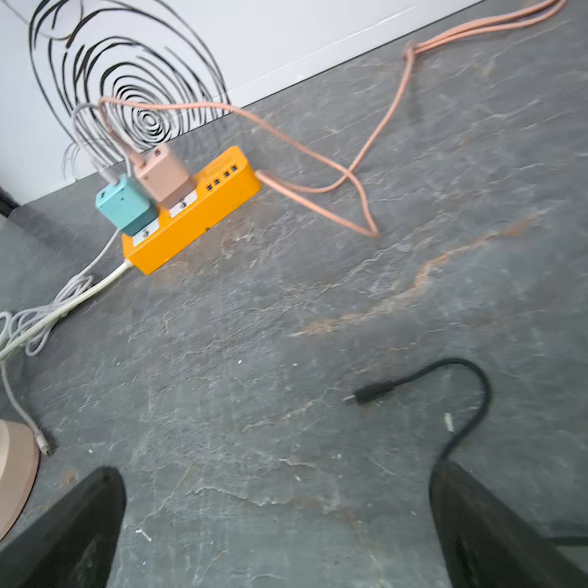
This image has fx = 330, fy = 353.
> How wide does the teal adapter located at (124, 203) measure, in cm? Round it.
5 centimeters
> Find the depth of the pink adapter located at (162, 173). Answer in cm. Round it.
32 centimeters
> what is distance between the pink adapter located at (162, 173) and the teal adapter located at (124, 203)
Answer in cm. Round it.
5 centimeters
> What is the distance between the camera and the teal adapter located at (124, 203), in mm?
328 millimeters
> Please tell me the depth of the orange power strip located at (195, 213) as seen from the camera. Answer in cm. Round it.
34 centimeters
